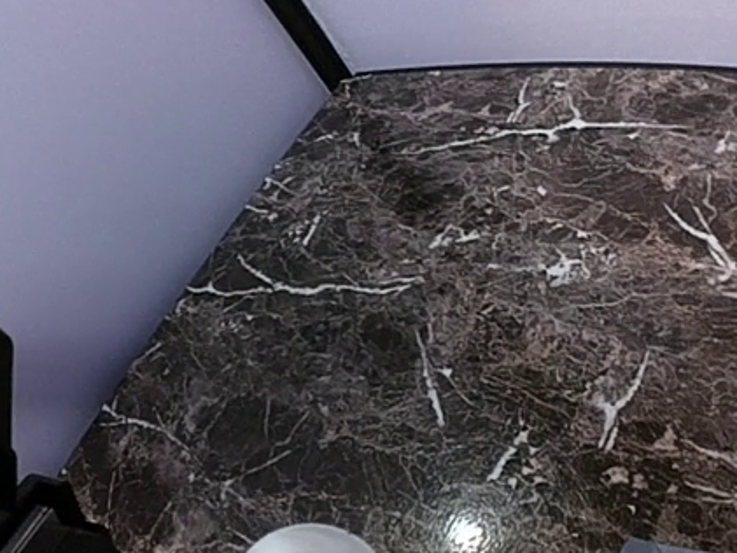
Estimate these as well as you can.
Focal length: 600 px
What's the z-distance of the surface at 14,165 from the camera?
0.525 meters
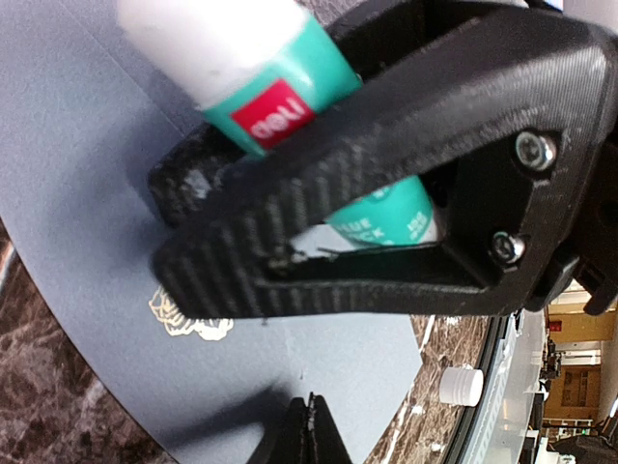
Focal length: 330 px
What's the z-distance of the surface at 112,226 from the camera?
0.065 meters
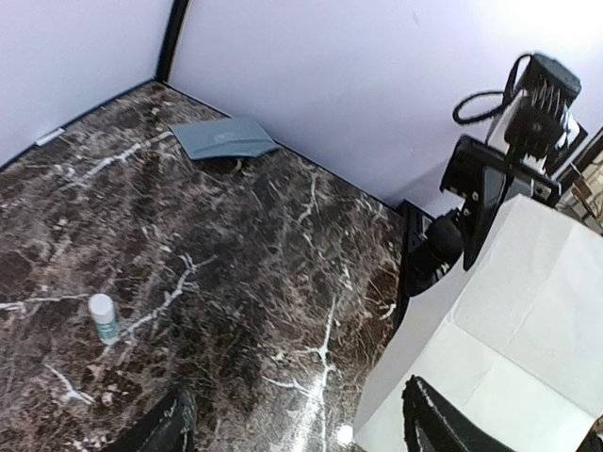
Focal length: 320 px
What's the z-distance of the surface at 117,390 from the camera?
0.293 meters
